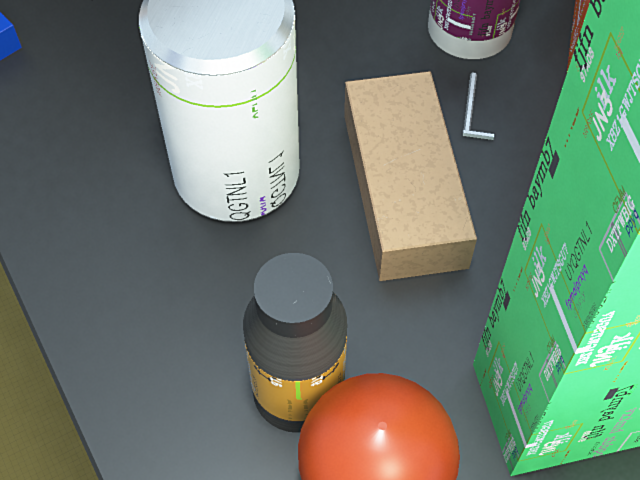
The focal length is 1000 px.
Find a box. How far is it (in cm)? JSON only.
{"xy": [408, 177], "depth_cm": 48.8}
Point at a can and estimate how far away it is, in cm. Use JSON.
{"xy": [226, 101], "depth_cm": 42.3}
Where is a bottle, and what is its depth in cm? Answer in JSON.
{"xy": [293, 338], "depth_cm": 38.3}
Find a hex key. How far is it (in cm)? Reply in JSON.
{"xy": [470, 111], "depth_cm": 54.3}
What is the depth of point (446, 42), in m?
0.563
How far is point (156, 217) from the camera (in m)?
0.512
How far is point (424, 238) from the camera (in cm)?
47.0
